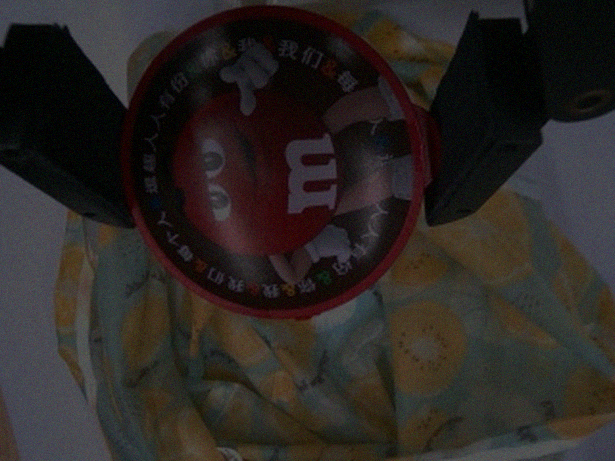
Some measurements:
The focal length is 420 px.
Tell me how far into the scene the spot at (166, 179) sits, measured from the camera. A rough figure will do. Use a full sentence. The spot at (166, 179) has a depth from the camera of 0.09 m.
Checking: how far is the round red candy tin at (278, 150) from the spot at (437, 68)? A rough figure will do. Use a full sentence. The distance from the round red candy tin at (278, 150) to the spot at (437, 68) is 0.13 m.
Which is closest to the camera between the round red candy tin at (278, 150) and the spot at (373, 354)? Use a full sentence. Of the two, the round red candy tin at (278, 150) and the spot at (373, 354), the one nearest the camera is the round red candy tin at (278, 150).
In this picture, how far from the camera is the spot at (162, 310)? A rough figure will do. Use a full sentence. The depth of the spot at (162, 310) is 0.24 m.
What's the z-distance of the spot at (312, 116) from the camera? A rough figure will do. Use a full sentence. The camera sees the spot at (312, 116) at a depth of 0.08 m.
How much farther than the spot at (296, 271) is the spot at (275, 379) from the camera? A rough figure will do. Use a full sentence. Depth-wise, the spot at (275, 379) exceeds the spot at (296, 271) by 0.16 m.
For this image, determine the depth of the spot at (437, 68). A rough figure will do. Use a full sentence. As far as I can tell, the spot at (437, 68) is 0.18 m from the camera.
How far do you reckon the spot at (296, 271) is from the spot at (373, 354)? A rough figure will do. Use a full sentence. As the crow flies, the spot at (296, 271) to the spot at (373, 354) is 0.17 m.
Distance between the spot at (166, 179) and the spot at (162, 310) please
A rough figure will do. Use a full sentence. The real-world distance between the spot at (166, 179) and the spot at (162, 310) is approximately 0.17 m.
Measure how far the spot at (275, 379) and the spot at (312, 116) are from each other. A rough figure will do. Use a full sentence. The distance from the spot at (275, 379) to the spot at (312, 116) is 0.20 m.
